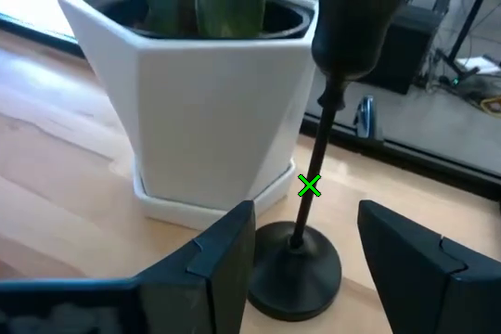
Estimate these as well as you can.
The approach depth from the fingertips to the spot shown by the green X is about 3.9 cm.
